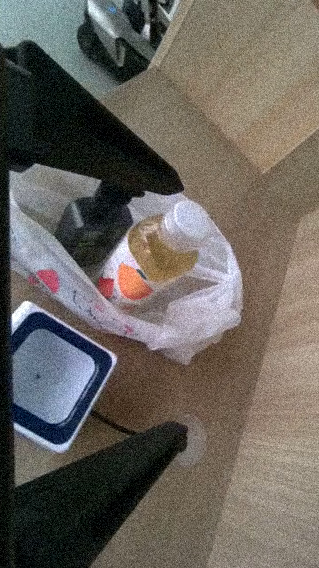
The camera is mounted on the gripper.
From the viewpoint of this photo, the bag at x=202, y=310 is 34.7 centimeters away.
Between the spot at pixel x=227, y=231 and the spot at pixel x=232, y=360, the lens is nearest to the spot at pixel x=232, y=360.
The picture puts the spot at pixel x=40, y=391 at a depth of 23.4 centimeters.
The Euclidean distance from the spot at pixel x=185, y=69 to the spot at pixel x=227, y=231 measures 35.5 centimeters.
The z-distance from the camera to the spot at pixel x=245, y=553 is 27.9 centimeters.
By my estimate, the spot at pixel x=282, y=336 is 45.0 centimeters from the camera.
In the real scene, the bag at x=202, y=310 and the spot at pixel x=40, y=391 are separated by 19.5 centimeters, point to point.
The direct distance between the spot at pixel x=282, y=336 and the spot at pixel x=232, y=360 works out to 9.0 centimeters.
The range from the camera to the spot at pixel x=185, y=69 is 58.9 centimeters.
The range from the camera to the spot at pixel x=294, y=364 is 39.1 centimeters.
